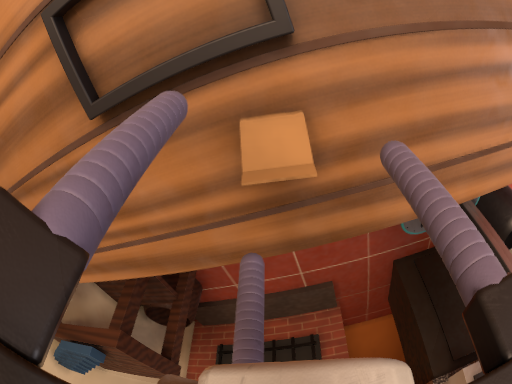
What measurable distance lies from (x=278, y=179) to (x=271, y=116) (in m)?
0.056

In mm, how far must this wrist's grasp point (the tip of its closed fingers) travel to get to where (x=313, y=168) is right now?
39

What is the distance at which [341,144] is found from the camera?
8.28 inches

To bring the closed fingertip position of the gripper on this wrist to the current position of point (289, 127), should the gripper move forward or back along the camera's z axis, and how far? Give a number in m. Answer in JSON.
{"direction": "forward", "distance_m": 0.044}

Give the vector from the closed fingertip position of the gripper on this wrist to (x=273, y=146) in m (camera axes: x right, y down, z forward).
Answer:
(0.002, -0.025, 0.040)

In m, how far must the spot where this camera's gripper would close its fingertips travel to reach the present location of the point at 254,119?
0.071

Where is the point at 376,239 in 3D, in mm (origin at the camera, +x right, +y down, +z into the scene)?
(762, 301, 1475)

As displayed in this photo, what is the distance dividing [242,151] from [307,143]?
47 mm

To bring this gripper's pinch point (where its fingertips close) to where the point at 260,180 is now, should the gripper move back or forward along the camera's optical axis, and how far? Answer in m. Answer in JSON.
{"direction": "forward", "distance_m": 0.025}

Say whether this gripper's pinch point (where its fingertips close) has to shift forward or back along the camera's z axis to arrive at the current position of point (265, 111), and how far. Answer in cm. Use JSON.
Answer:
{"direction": "forward", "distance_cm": 5.5}

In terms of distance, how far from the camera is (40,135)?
203 millimetres

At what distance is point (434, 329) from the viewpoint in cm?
110.3

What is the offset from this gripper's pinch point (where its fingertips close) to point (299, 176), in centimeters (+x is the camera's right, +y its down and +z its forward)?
(1.7, -0.3, 2.2)

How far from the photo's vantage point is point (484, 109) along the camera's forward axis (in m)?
0.176

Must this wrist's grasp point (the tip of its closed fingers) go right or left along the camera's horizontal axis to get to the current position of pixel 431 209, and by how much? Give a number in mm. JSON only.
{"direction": "right", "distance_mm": 54}

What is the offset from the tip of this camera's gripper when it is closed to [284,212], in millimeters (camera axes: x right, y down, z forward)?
(18, 28, 116)

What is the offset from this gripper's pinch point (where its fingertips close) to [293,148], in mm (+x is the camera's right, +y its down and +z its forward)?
(16, -24, 38)

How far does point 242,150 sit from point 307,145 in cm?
4.7

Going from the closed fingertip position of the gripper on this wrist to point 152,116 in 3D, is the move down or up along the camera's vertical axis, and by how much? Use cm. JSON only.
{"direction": "up", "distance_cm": 1.8}

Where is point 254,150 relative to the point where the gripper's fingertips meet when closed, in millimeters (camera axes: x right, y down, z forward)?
(-12, -23, 42)
